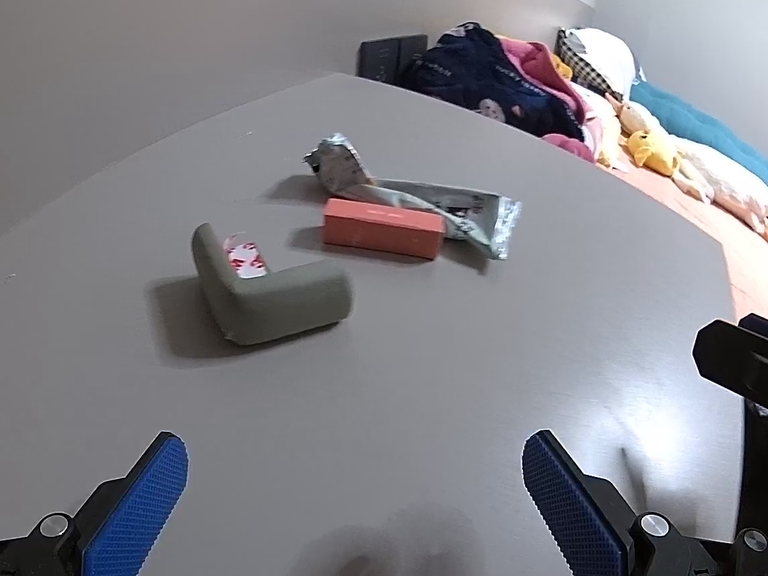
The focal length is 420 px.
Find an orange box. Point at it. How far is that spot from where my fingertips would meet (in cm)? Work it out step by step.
Where the fingertips would meet: at (358, 439), depth ≈ 13.1 cm
Orange box: at (356, 224), depth ≈ 22.1 cm
Forward = object depth - fingertip depth = 22.1 - 13.1 = 9.0 cm
Right of the fingertips ≈ -0.1 cm
Down from the fingertips ≈ -9.2 cm
Total distance = sqrt(forward^2 + right^2 + down^2) = sqrt(9.0^2 + (-0.1)^2 + (-9.2)^2) = 12.9 cm
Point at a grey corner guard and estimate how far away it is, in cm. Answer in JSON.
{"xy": [270, 306], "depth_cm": 16.5}
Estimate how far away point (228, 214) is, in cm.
24.7
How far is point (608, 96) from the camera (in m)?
1.25
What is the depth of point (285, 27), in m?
0.35
